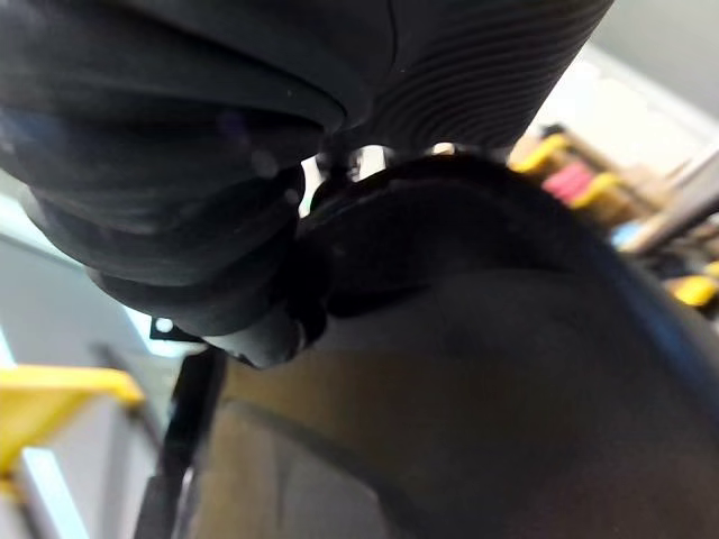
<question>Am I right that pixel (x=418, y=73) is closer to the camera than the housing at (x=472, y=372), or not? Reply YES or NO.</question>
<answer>YES</answer>
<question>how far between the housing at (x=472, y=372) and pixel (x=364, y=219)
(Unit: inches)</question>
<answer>2.2 inches</answer>
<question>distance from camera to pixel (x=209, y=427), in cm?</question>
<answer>17.2 centimeters</answer>
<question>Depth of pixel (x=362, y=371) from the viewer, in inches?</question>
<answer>4.0 inches</answer>
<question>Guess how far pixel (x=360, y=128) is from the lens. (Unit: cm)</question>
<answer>8.8 centimeters</answer>
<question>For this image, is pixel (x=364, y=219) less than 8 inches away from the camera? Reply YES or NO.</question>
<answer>YES</answer>
